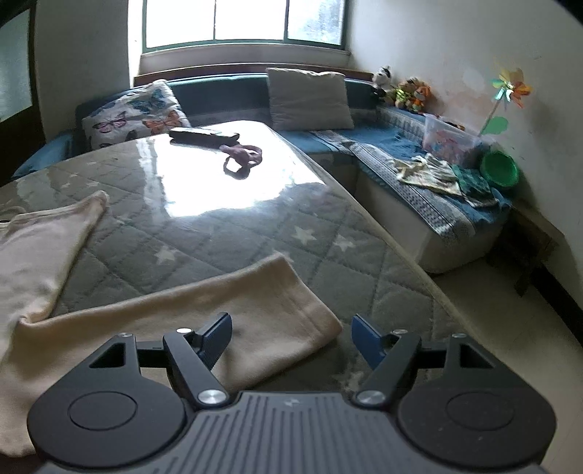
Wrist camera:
How far does the pink toy at pixel (244, 155) sit from the cream garment at pixel (190, 313)?
=> 27.5 centimeters.
How far does the grey star-quilted table at pixel (254, 233) sit from the dark remote at pixel (204, 136)?
=> 31.2 centimeters.
How far does pixel (318, 255) sit from pixel (398, 140)?
=> 172.5 centimeters.
How far does pixel (276, 51) sit from pixel (325, 137)?
=> 135.5 centimeters.
How far does pixel (513, 146) sit from pixel (137, 58)?
=> 281.1 centimeters.
The grey star-quilted table at pixel (254, 233) is how far from the camera?
=> 25.3 centimeters.
